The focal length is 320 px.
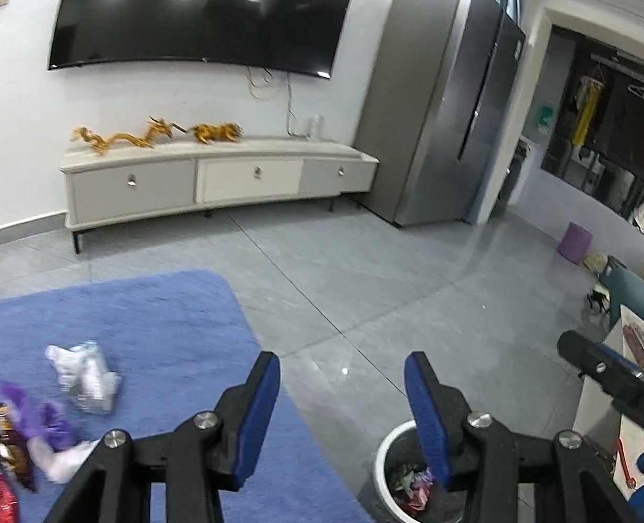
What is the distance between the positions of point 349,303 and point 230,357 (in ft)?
3.159

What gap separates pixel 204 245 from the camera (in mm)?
1434

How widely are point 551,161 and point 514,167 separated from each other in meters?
0.774

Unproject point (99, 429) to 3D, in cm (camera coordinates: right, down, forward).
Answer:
(-23.0, 16.6, 23.4)

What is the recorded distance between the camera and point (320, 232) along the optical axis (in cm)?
179.5

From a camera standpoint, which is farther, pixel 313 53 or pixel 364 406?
pixel 313 53

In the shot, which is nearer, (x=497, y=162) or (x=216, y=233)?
(x=216, y=233)

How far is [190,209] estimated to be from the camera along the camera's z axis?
57.49 inches

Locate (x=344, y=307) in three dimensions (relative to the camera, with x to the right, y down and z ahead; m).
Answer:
(0.089, 0.184, 1.269)

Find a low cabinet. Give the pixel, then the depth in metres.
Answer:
(217,179), 1.469 metres

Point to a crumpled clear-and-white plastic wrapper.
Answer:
(84, 377)

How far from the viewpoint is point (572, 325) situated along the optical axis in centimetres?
154.8

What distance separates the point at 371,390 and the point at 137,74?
167.2cm

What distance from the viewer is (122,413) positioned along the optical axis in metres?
0.260

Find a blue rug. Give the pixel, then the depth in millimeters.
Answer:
[165,320], 385 millimeters

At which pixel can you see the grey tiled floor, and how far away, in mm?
[400, 289], 1472 mm

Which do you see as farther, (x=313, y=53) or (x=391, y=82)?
(x=391, y=82)

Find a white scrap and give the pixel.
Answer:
(61, 461)

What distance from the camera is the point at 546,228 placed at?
3.199 meters

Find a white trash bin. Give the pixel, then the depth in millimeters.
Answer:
[400, 482], 597 millimeters

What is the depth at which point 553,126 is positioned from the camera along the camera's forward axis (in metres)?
2.875

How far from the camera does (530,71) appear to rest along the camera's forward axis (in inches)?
74.61

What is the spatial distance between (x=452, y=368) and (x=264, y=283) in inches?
31.99
